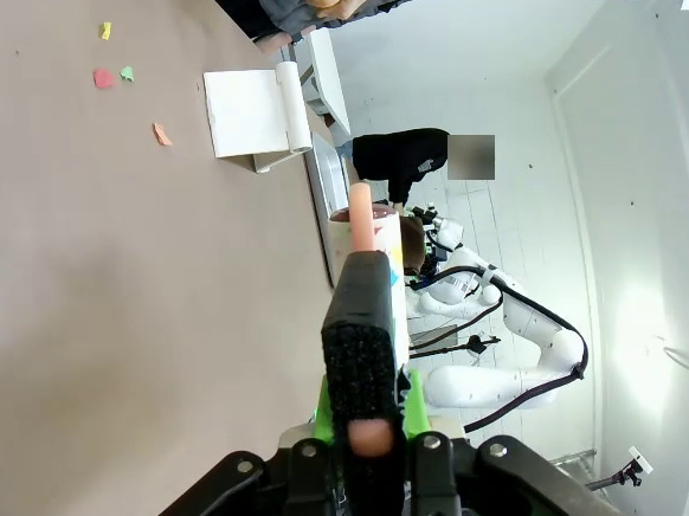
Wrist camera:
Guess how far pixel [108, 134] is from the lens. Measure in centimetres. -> ~26.5 cm
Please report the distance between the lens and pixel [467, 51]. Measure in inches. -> ~132.2 in
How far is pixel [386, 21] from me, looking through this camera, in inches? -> ~115.4 in
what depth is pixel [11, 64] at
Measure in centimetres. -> ~17.1 cm
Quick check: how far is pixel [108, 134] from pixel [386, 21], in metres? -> ~3.210 m
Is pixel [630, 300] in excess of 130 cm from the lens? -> Yep
